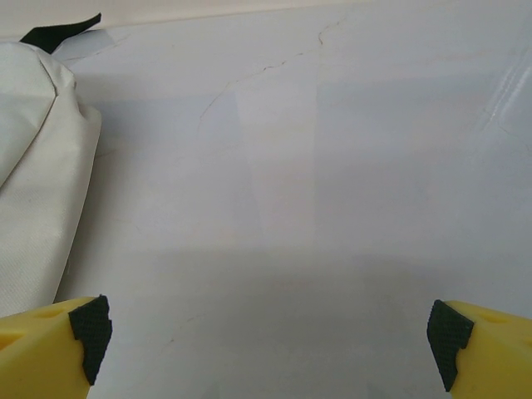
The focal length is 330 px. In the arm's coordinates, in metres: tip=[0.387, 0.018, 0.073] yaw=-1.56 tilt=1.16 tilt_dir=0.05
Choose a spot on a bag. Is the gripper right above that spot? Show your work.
Bag: pixel (37, 165)
Going straight down, the gripper lands at: (280, 365)
Error right in the picture: about -0.137 m
Error up in the picture: about 0.100 m
Picture right, in the arm's axes = (cos(yaw), sin(yaw)) = (cos(-1.56), sin(-1.56)) = (0.011, -1.000)
Picture up, in the arm's axes = (-sin(yaw), cos(yaw)) = (1.000, 0.011)
Move = error right * picture right + error up * picture up = -0.137 * (0.011, -1.000) + 0.100 * (1.000, 0.011) = (0.098, 0.138) m
New position = tip + move = (0.387, 0.018) + (0.098, 0.138) = (0.485, 0.156) m
Distance to move = sqrt(0.098^2 + 0.138^2) = 0.169 m
Lined up (within 0.02 m)? 0.169 >= 0.02, so no
